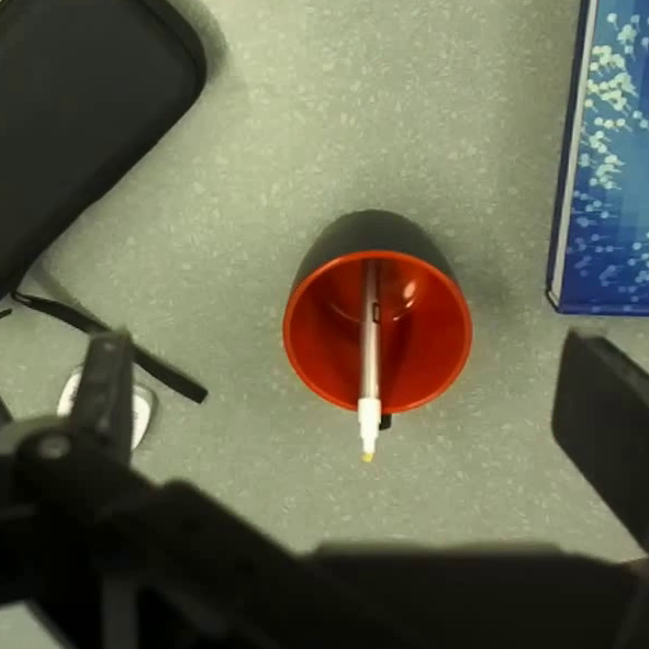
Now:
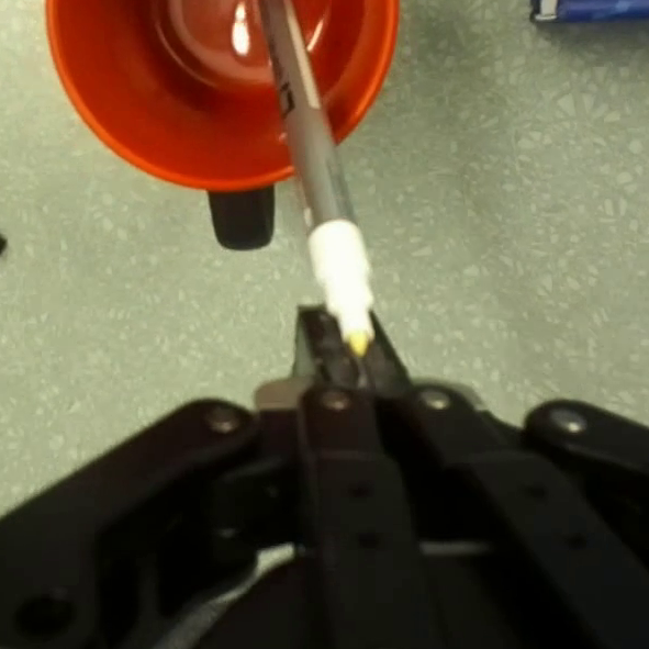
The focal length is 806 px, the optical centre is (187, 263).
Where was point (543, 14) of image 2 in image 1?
[551, 298]
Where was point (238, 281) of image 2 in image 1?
[357, 424]
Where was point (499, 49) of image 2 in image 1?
[526, 305]
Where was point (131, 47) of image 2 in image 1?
[311, 312]
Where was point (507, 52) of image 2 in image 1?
[531, 307]
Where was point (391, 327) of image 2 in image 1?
[454, 456]
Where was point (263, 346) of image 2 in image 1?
[370, 463]
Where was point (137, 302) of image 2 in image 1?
[290, 432]
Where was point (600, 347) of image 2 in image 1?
hidden
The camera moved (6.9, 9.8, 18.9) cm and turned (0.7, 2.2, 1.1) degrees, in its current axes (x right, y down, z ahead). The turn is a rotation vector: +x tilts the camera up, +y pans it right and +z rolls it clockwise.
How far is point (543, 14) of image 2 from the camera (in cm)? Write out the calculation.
In image 1: (551, 298)
Lens distortion: small
With the camera's turn undone = (551, 298) rotated by (-0.7, -2.2, -1.1) degrees = (515, 301)
Shift in y = 301 − 14 = 287 px
Pixels from centre = 301 − 263 = 38 px
Depth = (focal length × move down − pixels from centre × move ahead) / shift = (806 × 9.8 − 38 × 18.9) / 287 = (7898.8 − 718.2) / 287 = 7180.6 / 287 = 25.0 cm
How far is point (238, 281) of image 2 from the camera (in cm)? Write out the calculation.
In image 1: (357, 424)
Lens distortion: small
With the camera's turn undone = (357, 424) rotated by (-0.7, -2.2, -1.1) degrees = (328, 430)
Shift in y = 430 − 281 = 149 px
Pixels from centre = 430 − 263 = 167 px
Depth = (focal length × move down − pixels from centre × move ahead) / shift = (806 × 9.8 − 167 × 18.9) / 149 = (7898.8 − 3156.3) / 149 = 4742.5 / 149 = 31.8 cm
